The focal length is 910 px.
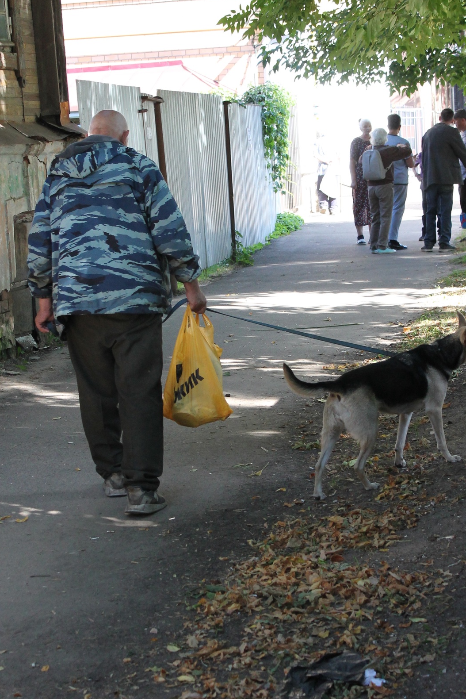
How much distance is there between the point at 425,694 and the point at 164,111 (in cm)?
1121

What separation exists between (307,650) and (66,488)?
2.56 m

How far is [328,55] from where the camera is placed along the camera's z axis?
31.9 ft

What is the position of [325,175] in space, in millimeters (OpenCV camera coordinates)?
(2802, -5282, 27857)

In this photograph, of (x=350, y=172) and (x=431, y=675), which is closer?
(x=431, y=675)

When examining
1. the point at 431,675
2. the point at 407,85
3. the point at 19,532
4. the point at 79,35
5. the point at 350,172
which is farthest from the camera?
the point at 79,35

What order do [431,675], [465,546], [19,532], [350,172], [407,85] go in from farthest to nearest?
[350,172] > [407,85] > [19,532] > [465,546] > [431,675]

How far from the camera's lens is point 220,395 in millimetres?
5320

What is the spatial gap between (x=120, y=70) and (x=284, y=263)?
633 inches

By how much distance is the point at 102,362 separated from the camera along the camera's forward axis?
5152 millimetres

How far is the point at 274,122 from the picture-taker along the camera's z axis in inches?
844

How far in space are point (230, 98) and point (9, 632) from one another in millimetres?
18232

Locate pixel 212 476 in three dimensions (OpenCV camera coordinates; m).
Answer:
(-0.13, 0.81, 5.81)

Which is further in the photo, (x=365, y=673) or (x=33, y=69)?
(x=33, y=69)

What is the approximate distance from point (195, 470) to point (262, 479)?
1.68 ft

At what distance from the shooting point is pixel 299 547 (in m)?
4.52

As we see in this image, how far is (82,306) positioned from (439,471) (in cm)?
228

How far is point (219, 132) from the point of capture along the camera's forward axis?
650 inches

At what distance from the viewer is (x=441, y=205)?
15.2m

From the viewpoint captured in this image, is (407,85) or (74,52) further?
(74,52)

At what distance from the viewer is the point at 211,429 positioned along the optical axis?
6.95 meters

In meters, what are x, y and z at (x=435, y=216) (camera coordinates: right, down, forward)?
(3.48, -2.28, 15.68)

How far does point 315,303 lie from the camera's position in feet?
38.2
